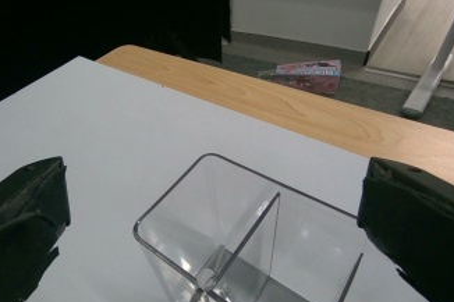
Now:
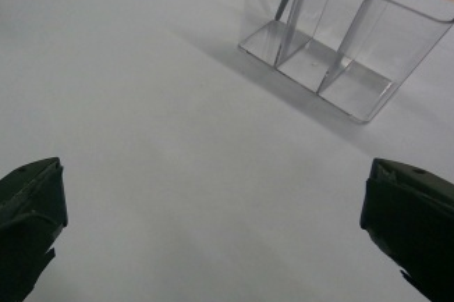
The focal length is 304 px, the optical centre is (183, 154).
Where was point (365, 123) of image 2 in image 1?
out of view
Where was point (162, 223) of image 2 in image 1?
out of view
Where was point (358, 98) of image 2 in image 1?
out of view
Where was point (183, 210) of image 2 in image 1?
out of view
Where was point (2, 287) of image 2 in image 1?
on the gripper
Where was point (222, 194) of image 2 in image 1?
out of view
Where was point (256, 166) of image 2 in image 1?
out of view
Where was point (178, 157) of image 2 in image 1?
out of view
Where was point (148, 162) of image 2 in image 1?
out of view
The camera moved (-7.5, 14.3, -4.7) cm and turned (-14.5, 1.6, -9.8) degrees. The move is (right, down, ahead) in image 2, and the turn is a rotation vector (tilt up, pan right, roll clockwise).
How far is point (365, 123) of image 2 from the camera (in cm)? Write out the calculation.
In image 1: out of view, so can't triangulate
Depth by eye ≈ 22.8 cm
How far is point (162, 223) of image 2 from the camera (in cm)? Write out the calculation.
In image 1: out of view, so can't triangulate
Depth by eye ≈ 19.1 cm
